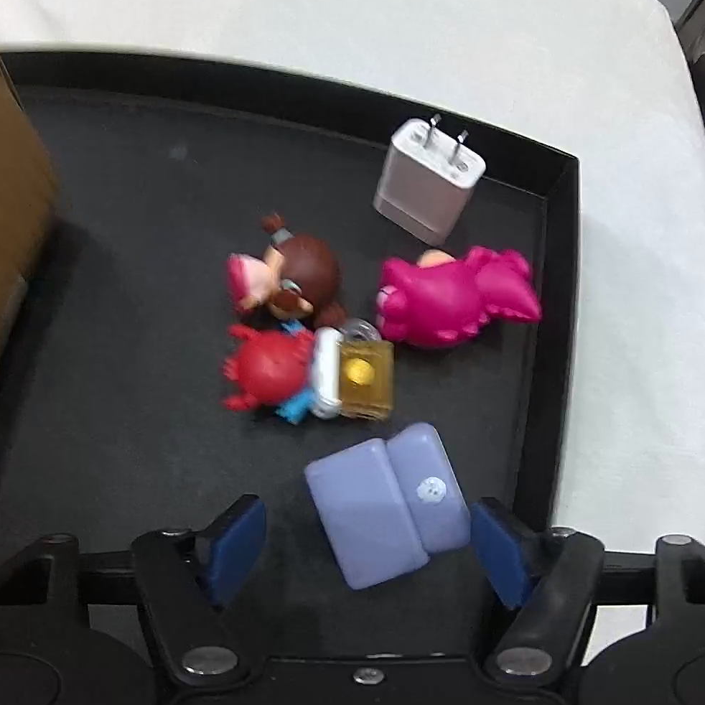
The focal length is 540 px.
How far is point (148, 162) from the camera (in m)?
0.22
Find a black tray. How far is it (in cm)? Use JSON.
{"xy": [108, 437], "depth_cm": 18.2}
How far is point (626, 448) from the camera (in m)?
0.21
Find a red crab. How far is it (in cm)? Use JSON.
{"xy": [271, 362], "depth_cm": 17.7}
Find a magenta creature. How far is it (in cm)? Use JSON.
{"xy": [439, 301], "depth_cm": 18.6}
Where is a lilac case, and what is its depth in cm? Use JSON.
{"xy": [423, 469], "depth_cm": 15.3}
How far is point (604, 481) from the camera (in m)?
0.20
